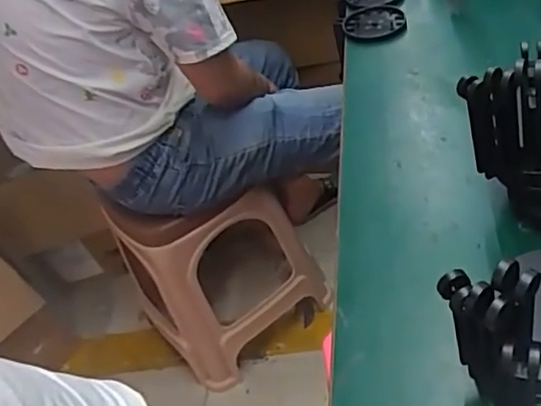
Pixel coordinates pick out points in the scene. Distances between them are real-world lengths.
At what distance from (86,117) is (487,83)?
2.222 feet

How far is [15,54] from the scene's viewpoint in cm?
90.9

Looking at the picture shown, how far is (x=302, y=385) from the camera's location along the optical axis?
4.363 feet

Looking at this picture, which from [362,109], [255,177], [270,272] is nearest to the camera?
[362,109]

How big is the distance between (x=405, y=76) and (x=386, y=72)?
4.2 centimetres

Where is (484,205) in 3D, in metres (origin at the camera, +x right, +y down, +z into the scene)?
(0.221, 0.004, 0.572)

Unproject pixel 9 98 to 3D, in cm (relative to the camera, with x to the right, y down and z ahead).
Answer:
(-37.8, -16.3, 97.6)

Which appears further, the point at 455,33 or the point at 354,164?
the point at 455,33

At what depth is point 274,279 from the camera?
5.221ft

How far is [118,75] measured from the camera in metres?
0.926

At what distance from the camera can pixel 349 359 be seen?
19.82 inches

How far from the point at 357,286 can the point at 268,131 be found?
1.864 feet

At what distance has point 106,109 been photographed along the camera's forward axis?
0.956m

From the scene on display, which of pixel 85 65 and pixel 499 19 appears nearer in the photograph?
pixel 499 19

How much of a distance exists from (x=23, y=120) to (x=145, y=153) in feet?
0.592

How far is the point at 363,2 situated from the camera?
94.1 centimetres

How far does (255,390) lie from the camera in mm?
1348

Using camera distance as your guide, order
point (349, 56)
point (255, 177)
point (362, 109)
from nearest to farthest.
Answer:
point (362, 109) < point (349, 56) < point (255, 177)

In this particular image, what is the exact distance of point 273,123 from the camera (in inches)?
41.90

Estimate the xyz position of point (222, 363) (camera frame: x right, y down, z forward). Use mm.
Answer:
(-92, 346, 1355)

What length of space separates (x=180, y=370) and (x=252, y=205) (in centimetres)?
46.0

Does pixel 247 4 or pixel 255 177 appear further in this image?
pixel 247 4

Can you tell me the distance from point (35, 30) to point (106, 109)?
14.3 cm
